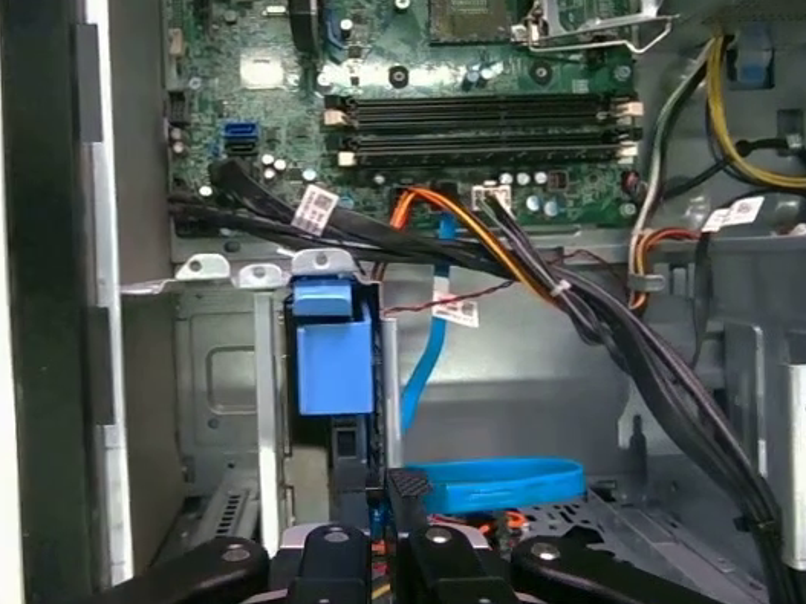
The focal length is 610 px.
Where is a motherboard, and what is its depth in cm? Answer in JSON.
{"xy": [352, 57], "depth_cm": 31.5}
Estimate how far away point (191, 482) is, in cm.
32.6
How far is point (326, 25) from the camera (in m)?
0.299
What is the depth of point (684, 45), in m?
0.318
